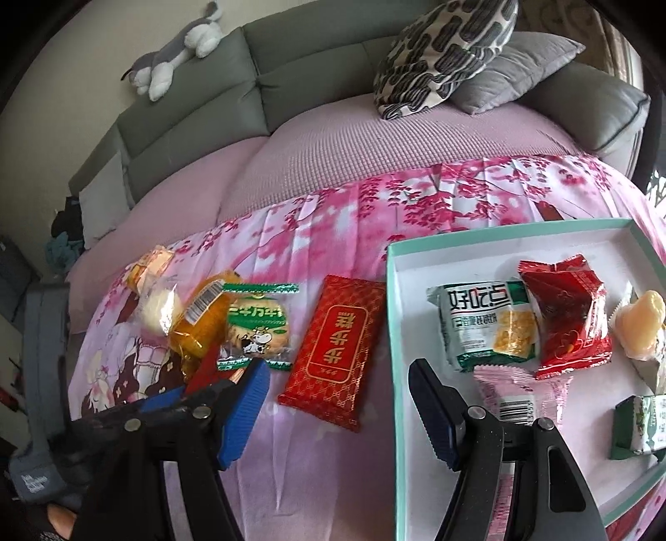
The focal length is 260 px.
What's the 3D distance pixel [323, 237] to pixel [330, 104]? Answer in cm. About 64.1 centimetres apart.
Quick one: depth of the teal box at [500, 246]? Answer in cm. The camera is 17.8 centimetres from the teal box at [500, 246].
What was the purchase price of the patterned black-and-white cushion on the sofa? The price of the cushion cannot be determined from the photograph.
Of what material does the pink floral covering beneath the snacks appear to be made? Fabric
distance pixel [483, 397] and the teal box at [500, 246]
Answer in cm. 12.7 centimetres
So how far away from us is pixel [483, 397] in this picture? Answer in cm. The depth is 11.5 centimetres.
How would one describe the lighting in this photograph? The scene is lit by soft, fairly even indoor light, with darker areas near the edges.
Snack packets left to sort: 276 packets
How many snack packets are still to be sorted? 276 packets
